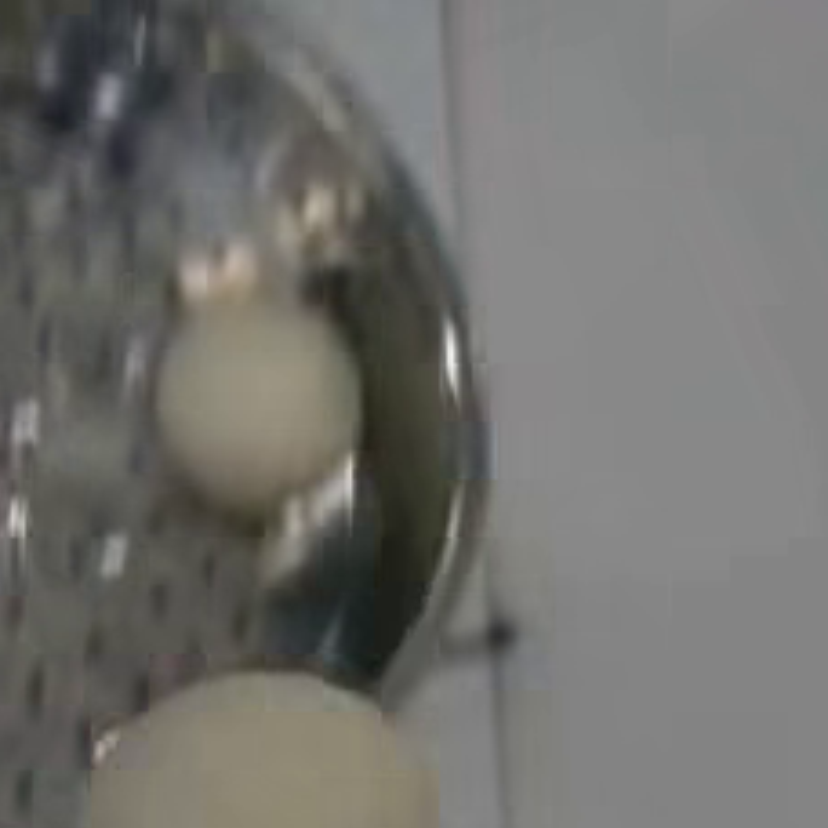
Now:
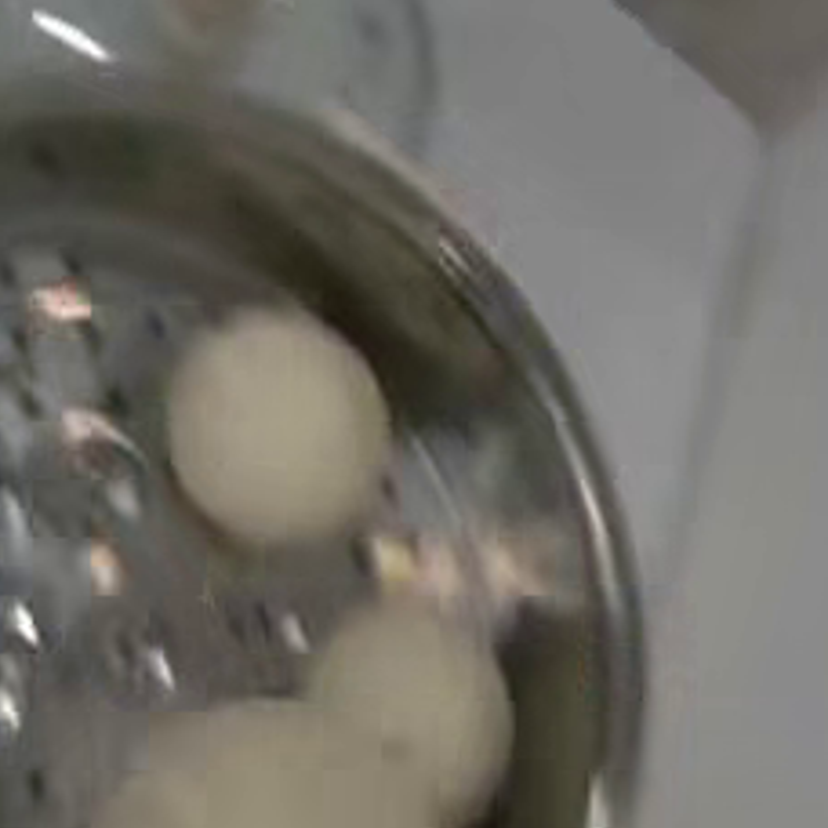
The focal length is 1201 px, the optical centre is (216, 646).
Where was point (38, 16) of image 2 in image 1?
out of view
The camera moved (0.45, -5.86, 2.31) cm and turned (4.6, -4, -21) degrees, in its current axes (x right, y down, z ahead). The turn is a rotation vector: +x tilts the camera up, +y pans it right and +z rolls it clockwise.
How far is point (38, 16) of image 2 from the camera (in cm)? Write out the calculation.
Same point in image 1: out of view, so can't triangulate
Depth ~ 57.2 cm
